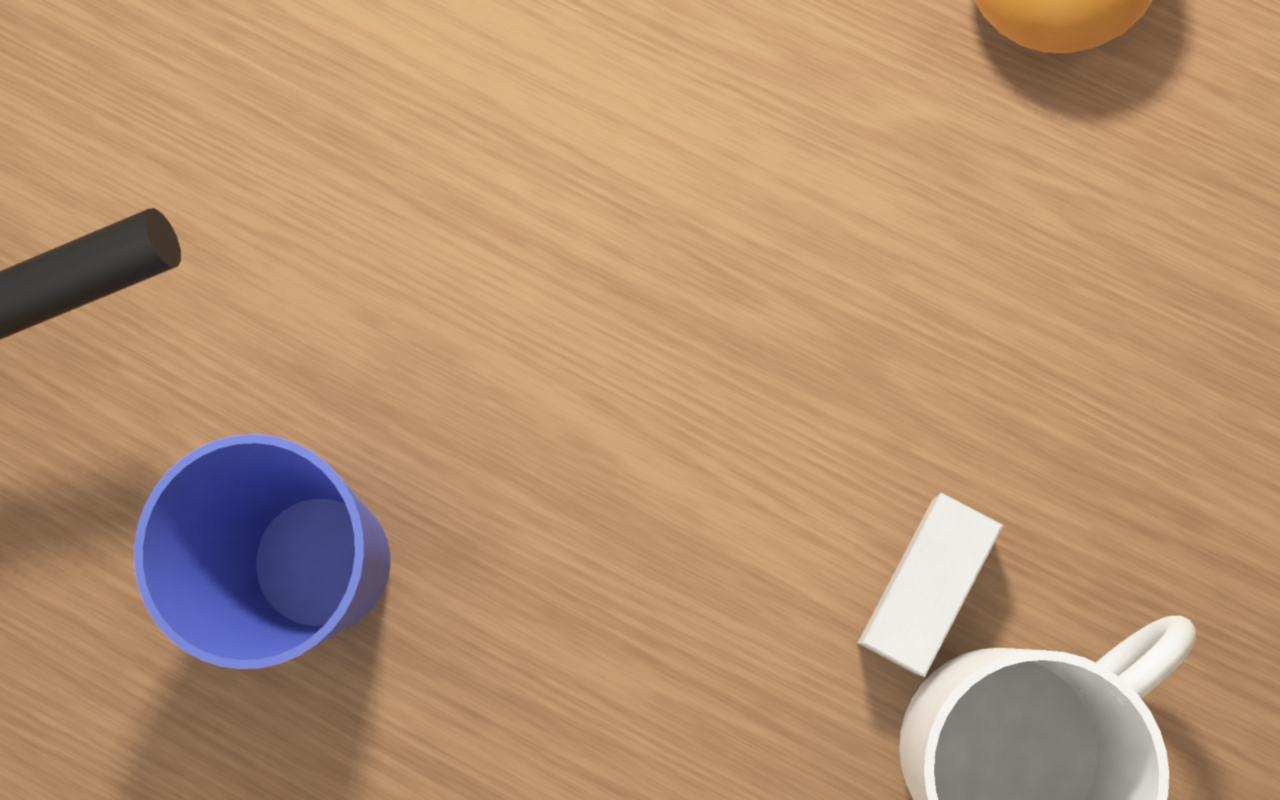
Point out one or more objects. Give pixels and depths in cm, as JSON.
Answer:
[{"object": "cup", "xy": [257, 553], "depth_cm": 70.2}]

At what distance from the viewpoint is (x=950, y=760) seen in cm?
67.2

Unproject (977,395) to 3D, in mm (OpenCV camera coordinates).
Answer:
(132, -2, 693)

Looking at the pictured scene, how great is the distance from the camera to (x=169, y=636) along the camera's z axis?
60.4 cm

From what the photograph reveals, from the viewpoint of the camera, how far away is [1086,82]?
706mm

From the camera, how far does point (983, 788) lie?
2.196 feet

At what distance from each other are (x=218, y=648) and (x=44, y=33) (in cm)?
29.1

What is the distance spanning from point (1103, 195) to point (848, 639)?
202mm

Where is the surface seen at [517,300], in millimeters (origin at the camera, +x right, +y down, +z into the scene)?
(-49, -40, 712)

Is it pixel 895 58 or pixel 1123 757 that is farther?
pixel 895 58

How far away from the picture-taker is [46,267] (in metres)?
0.604

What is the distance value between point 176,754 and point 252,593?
0.072 metres

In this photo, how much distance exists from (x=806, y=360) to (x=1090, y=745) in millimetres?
182

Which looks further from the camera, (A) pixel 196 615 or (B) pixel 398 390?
(B) pixel 398 390

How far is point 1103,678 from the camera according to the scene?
56.9 centimetres

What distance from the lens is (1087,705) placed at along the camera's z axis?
0.664 meters

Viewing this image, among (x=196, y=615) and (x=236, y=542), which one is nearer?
(x=196, y=615)

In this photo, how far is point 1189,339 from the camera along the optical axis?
690mm
